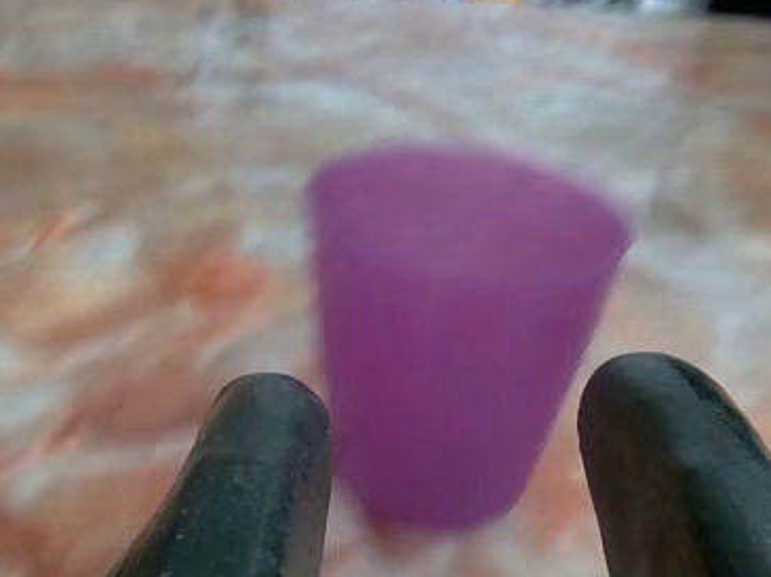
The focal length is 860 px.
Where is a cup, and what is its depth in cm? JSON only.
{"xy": [460, 361], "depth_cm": 18.4}
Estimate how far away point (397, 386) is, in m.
0.193
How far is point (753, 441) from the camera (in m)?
0.083
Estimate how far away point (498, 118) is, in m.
0.540
